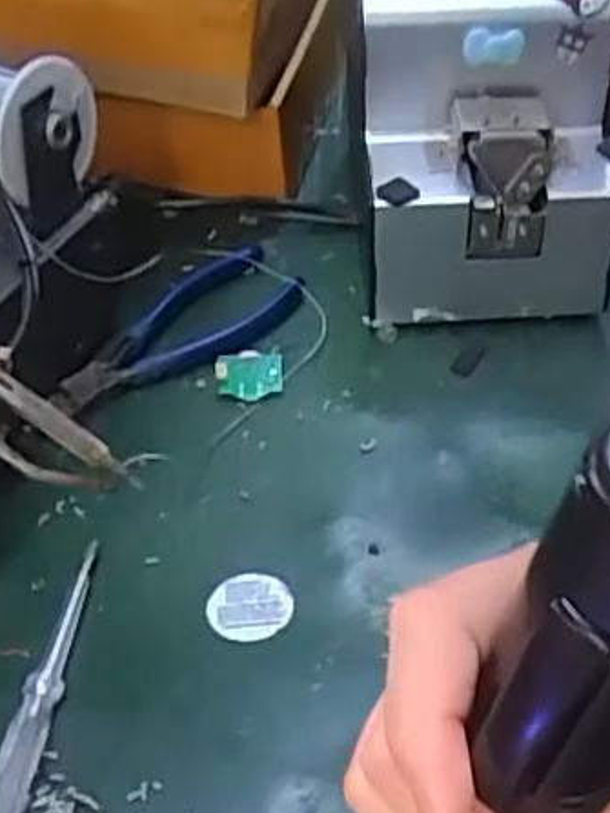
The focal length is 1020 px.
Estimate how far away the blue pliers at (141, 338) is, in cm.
52.1
